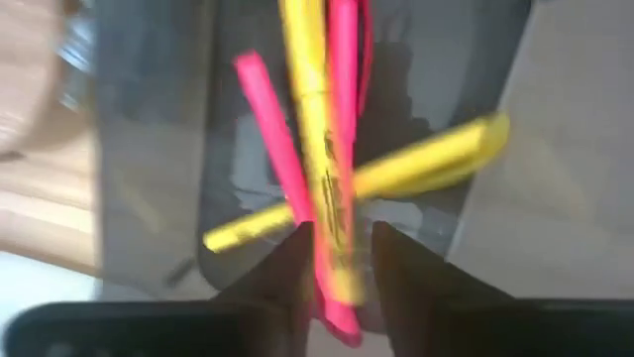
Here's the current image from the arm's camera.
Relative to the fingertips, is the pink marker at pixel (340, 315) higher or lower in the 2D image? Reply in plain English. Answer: The pink marker at pixel (340, 315) is lower in the 2D image.
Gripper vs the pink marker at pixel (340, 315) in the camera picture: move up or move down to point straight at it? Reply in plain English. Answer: It has to go down to point at the pink marker at pixel (340, 315).
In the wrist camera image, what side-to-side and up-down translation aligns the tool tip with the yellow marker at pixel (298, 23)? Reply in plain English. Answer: That's 0.6 in left and 2.7 in up.
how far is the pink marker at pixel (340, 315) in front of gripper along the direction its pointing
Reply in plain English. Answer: Approximately 0.3 in.
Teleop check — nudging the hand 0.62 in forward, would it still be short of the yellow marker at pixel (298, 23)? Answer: Yes.
